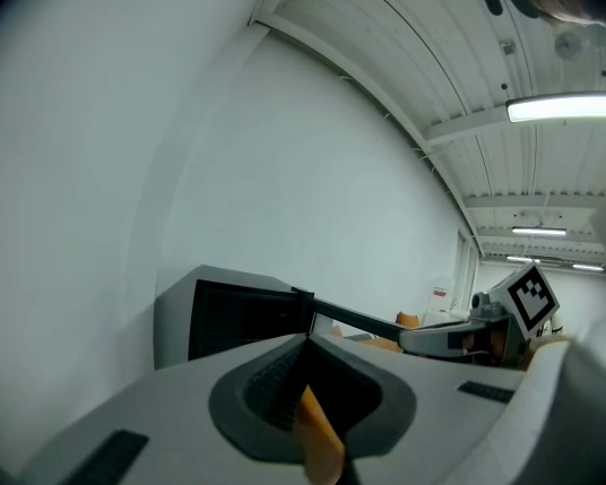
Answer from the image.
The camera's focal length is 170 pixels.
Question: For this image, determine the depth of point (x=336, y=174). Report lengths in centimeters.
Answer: The depth is 112.1 centimeters.

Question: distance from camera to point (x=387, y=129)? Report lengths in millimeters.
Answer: 1446 millimeters.

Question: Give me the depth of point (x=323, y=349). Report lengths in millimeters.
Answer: About 86 millimeters from the camera.

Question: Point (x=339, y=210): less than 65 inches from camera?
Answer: Yes.

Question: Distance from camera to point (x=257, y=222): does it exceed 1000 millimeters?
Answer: No.

